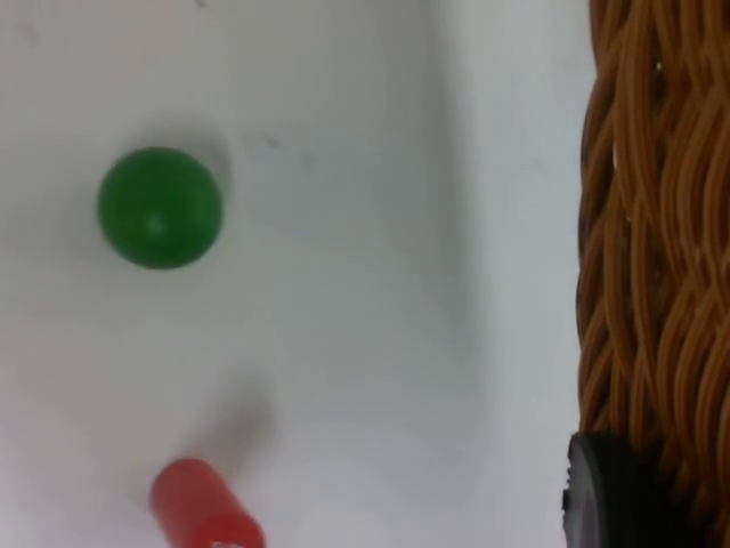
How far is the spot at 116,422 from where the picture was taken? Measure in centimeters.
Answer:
That's 27.9 centimeters.
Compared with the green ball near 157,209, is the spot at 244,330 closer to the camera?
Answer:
no
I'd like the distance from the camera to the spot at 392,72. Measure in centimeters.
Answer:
The camera is 32.5 centimeters from the spot at 392,72.
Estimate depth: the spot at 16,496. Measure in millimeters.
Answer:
265 millimeters, roughly.
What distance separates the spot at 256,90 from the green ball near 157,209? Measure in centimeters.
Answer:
The distance is about 8.0 centimeters.
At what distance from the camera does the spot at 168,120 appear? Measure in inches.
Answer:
Approximately 11.1 inches.
